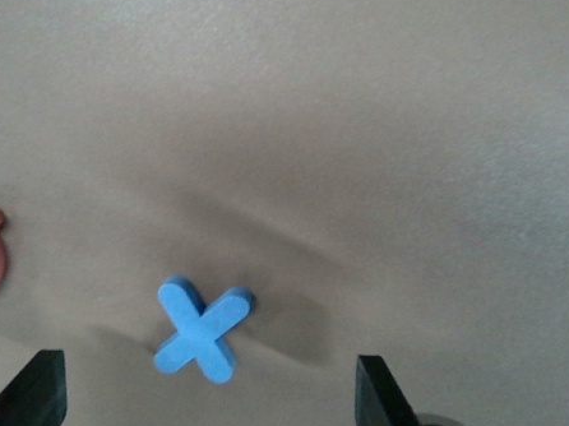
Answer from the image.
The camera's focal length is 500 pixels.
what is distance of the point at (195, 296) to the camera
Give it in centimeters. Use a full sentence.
In camera coordinates, the point at (195, 296) has a depth of 15.9 cm.
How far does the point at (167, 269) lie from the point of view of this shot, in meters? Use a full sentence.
Looking through the camera, the point at (167, 269) is about 0.159 m away.
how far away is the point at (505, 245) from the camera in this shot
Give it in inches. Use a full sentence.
Measured from the camera, the point at (505, 245) is 6.2 in away.
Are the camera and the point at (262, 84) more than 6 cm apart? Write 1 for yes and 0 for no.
1
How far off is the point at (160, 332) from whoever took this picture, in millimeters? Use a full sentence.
The distance from the camera to the point at (160, 332) is 165 mm.
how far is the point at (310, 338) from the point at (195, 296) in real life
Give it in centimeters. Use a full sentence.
Taking depth into account, the point at (195, 296) and the point at (310, 338) are 4.0 cm apart.
